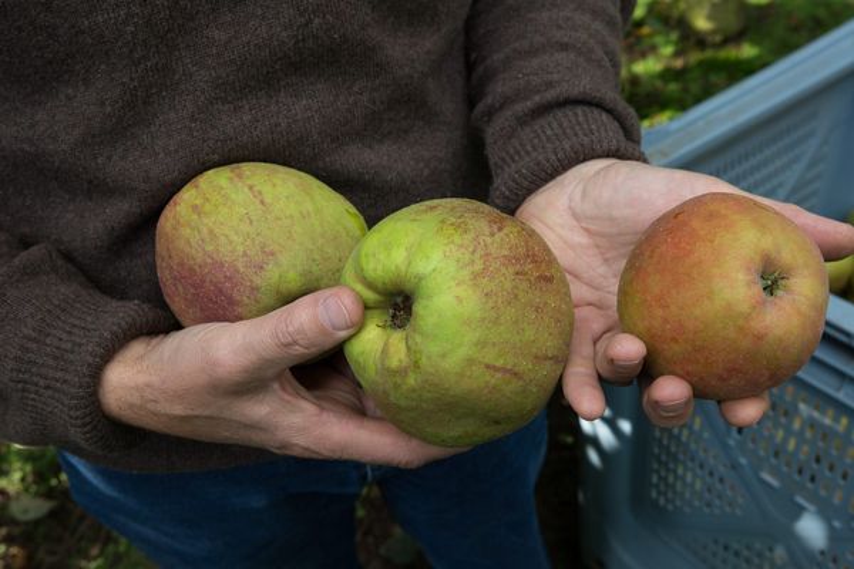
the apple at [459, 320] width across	11 cm
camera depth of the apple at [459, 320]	52 cm
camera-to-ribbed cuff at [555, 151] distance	64 cm
